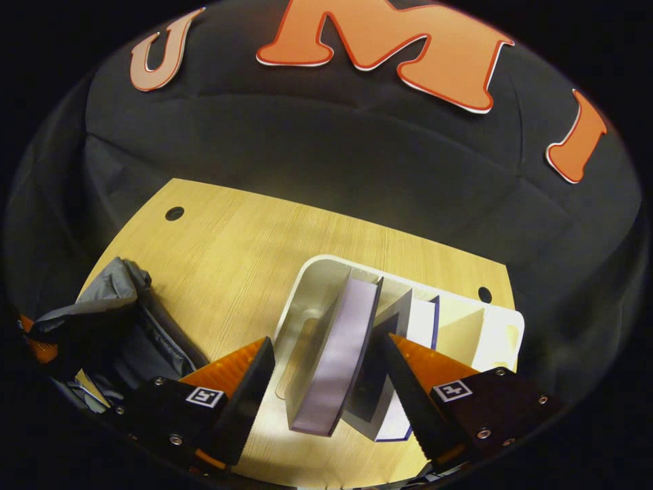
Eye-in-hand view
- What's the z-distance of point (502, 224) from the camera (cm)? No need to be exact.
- 38 cm.
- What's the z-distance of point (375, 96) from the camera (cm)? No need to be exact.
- 25 cm.
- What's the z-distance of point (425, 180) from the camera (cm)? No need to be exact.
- 37 cm.
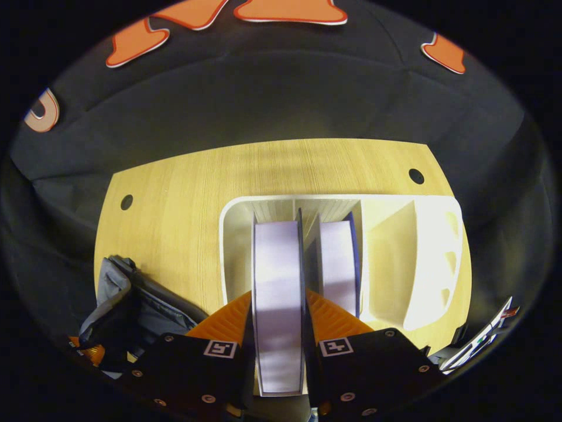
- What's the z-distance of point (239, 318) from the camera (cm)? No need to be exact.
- 10 cm.
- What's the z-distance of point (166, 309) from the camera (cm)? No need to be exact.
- 28 cm.
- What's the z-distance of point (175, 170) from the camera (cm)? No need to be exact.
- 45 cm.
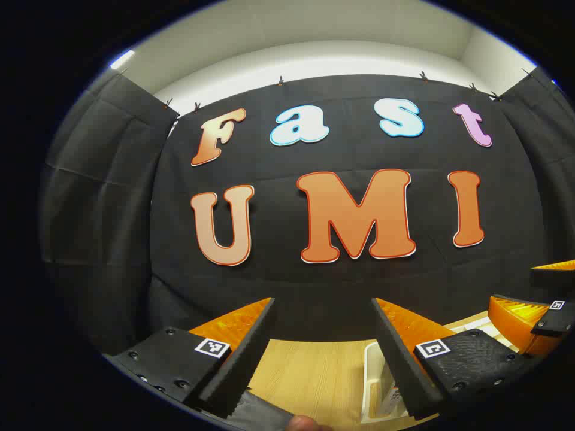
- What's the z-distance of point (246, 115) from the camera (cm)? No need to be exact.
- 82 cm.
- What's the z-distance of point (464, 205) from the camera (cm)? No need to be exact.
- 45 cm.
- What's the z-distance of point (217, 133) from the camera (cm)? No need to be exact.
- 87 cm.
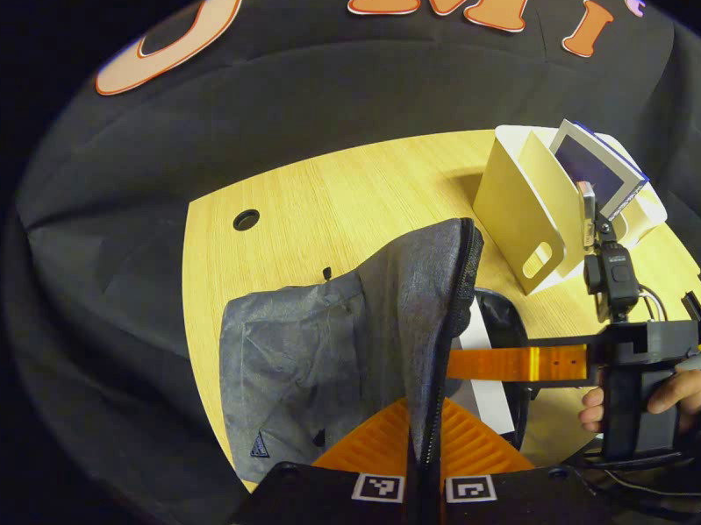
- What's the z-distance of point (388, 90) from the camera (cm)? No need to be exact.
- 49 cm.
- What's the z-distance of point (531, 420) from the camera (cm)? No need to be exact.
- 27 cm.
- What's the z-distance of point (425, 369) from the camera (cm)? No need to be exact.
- 10 cm.
